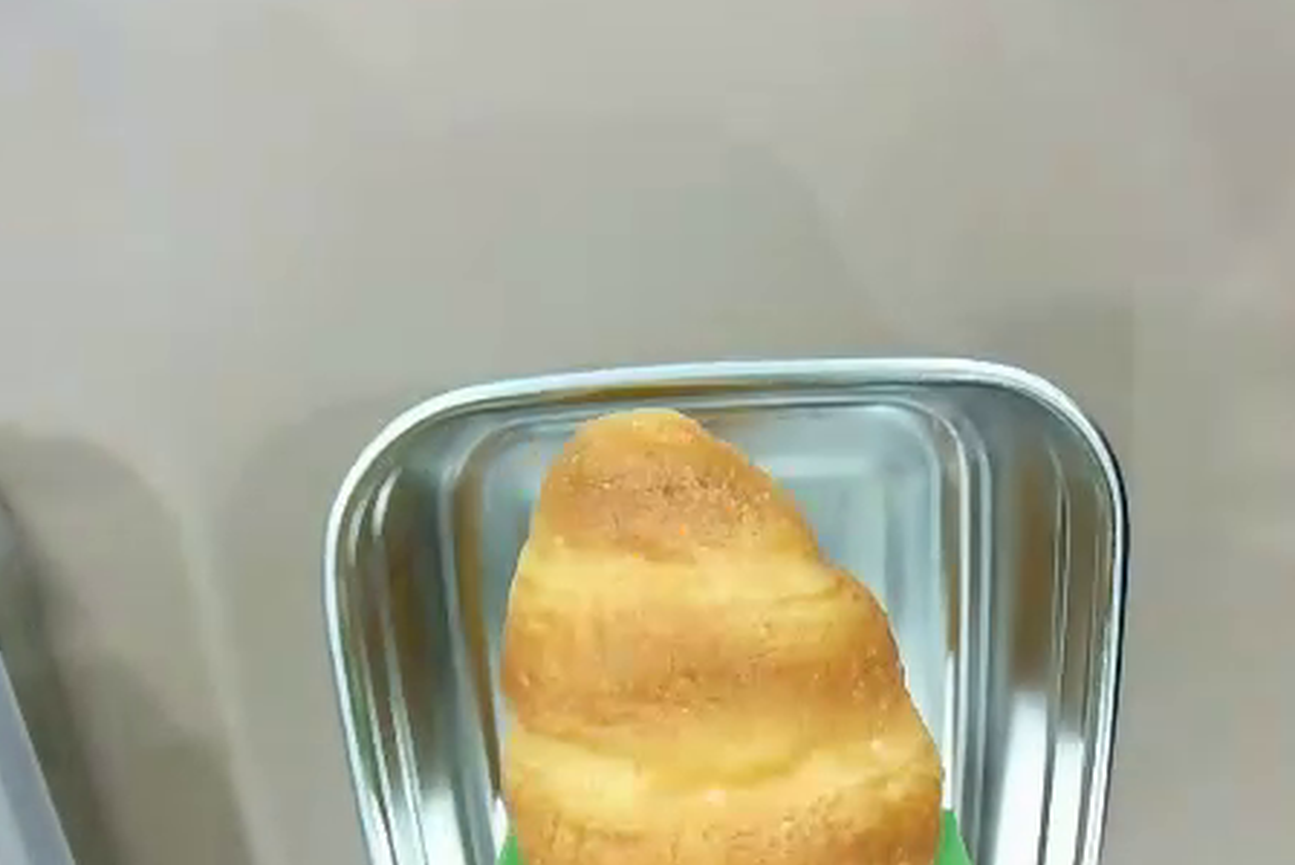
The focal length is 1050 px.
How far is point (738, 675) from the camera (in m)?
0.11
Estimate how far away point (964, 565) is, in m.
0.21
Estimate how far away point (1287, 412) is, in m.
0.22
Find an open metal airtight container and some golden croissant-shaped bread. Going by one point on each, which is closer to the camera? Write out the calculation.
Open metal airtight container: pixel (1073, 704), depth: about 18.1 cm
Golden croissant-shaped bread: pixel (712, 736), depth: about 10.9 cm
Depths: 10.9 < 18.1
Closer to the camera: golden croissant-shaped bread
